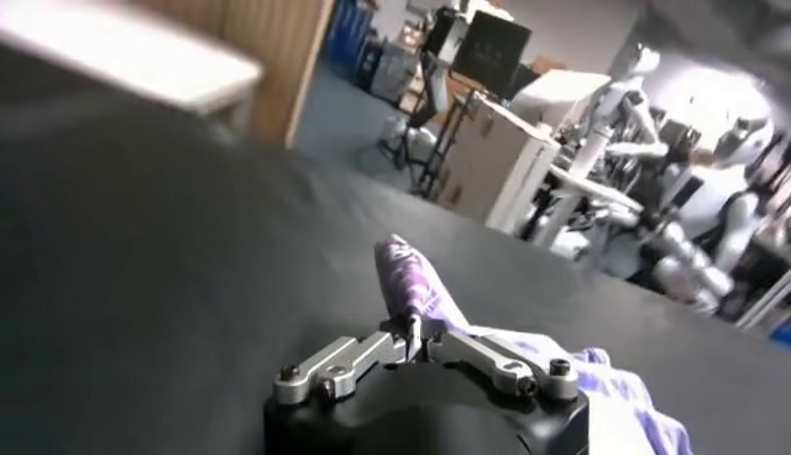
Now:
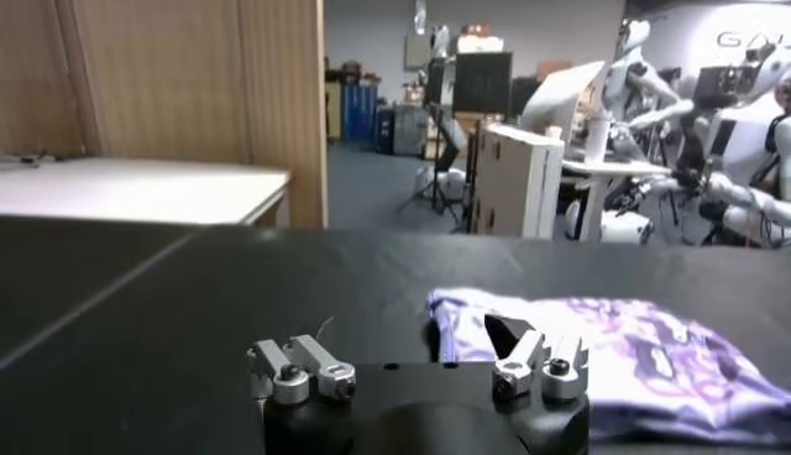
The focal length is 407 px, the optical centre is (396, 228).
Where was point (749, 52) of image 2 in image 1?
[741, 121]
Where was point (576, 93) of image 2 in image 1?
[573, 99]
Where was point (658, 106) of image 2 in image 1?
[633, 140]
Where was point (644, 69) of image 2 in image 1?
[640, 100]
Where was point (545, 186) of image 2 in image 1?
[527, 181]
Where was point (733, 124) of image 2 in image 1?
[700, 183]
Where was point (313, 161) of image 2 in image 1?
[296, 66]
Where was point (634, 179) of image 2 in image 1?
[594, 202]
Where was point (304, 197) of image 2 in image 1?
[273, 103]
